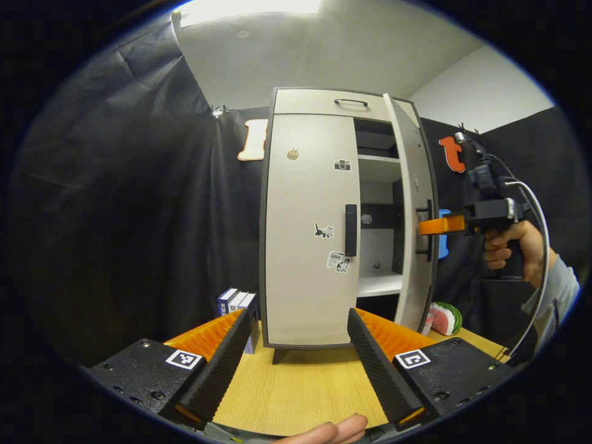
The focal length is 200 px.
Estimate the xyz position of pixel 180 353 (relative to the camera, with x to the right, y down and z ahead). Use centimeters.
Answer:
(-5.9, 7.5, 6.5)

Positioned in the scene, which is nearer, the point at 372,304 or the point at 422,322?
the point at 422,322

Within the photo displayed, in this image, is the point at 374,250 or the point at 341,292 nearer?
the point at 341,292

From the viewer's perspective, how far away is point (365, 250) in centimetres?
80.4

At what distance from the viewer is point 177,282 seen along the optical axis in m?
0.687

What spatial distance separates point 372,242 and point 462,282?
714 millimetres

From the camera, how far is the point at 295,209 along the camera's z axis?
50.8cm

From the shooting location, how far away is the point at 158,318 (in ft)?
1.658

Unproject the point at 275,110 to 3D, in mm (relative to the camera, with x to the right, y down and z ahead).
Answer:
(-65, -406, 535)

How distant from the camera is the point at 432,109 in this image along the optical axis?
115.2 cm

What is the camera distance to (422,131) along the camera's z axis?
1.652 feet

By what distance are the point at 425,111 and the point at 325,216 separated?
1814 millimetres

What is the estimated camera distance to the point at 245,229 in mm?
979

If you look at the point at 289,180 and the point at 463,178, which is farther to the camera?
the point at 463,178

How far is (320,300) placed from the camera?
0.502 meters

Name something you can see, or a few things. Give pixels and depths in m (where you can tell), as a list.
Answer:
- tall grey shoe cabinet (306, 216): 0.507 m
- pale wooden table (300, 388)
- watermelon-slice toy (444, 317): 0.558 m

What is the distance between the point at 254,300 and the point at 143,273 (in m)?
0.424

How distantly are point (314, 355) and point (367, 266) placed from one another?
48.4 centimetres
